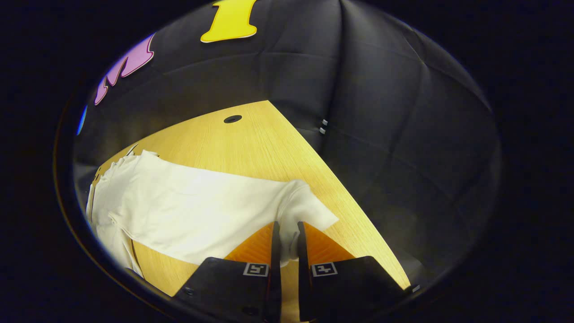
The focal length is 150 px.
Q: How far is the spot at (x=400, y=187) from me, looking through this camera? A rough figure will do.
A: approximately 15 in
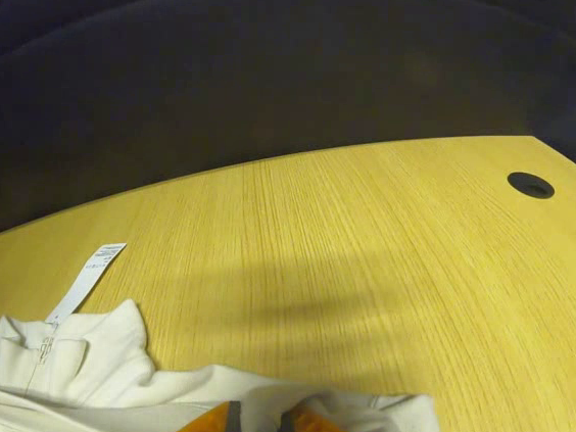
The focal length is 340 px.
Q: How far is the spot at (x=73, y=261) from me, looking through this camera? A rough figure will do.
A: approximately 11 in
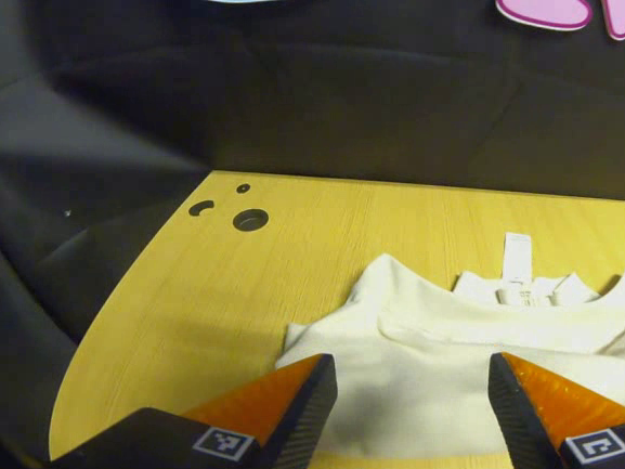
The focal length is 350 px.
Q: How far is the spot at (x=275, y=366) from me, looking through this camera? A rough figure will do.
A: approximately 13 in
